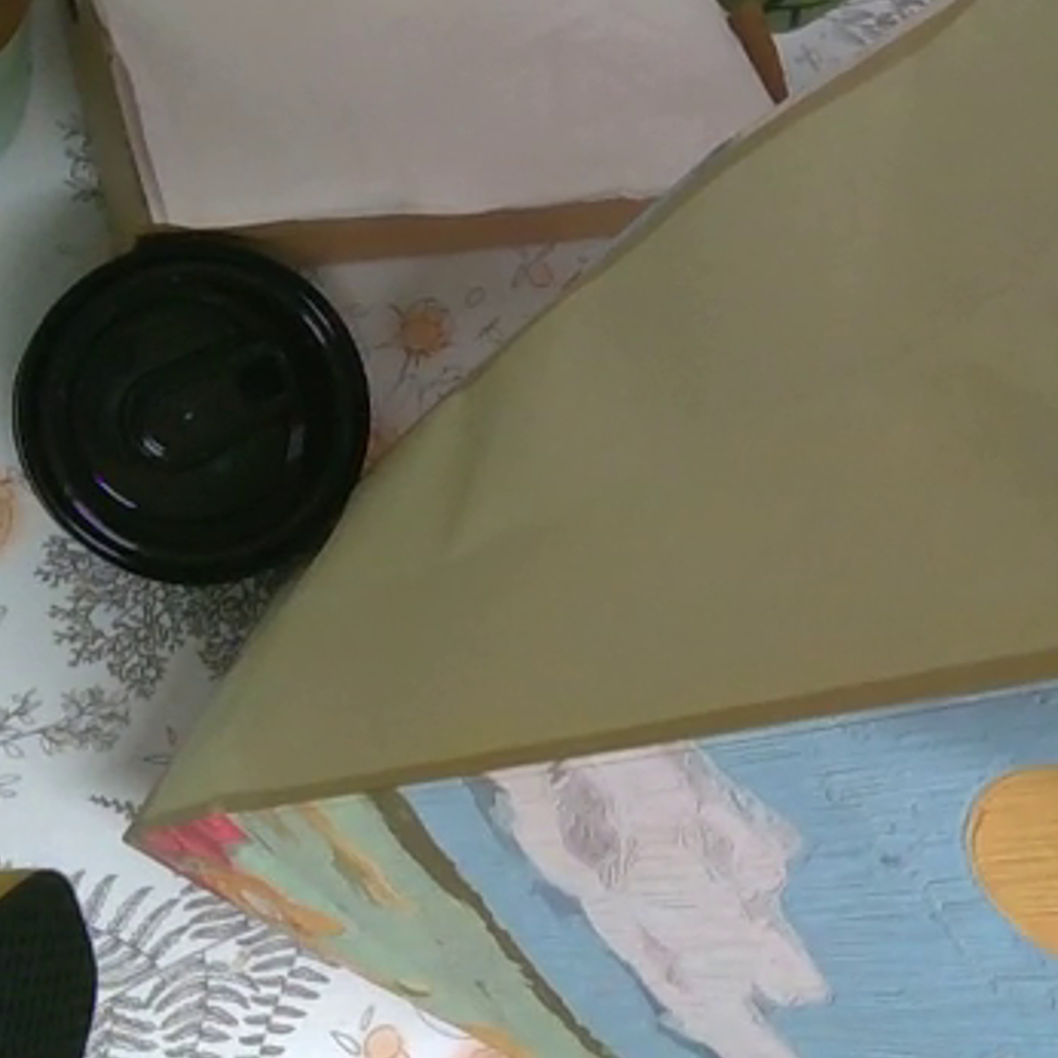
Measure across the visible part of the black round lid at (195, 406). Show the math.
Physical size ≈ 9.0 cm
Edges: (117, 564), (269, 260)
Apparent size = √((269 - 117)² + (564 - 260)²) = 340 px
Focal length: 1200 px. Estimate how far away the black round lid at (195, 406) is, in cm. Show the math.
Depth = focal length · physical size / apparent size = 1200 · 9.0 / 340 = 31.8 cm
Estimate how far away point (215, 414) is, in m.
0.33
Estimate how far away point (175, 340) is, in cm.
32.0
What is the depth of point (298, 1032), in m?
0.33
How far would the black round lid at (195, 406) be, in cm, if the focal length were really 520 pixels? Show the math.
Depth = focal length · physical size / apparent size = 520 · 9.0 / 340 = 13.8 cm
